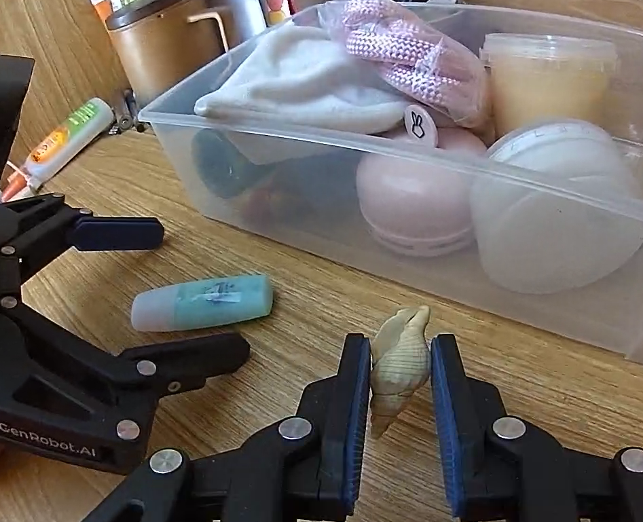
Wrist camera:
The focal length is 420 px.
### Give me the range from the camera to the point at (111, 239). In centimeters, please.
Around 21.3 cm.

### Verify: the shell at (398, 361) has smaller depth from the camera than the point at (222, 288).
Yes.

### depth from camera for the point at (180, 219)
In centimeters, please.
Around 25.4 cm.

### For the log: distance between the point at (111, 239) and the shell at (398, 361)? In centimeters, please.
Around 17.4 cm.

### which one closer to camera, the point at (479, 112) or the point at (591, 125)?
The point at (591, 125).

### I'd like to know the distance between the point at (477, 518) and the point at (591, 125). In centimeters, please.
Around 12.8 cm.

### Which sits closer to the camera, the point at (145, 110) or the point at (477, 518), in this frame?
The point at (477, 518).

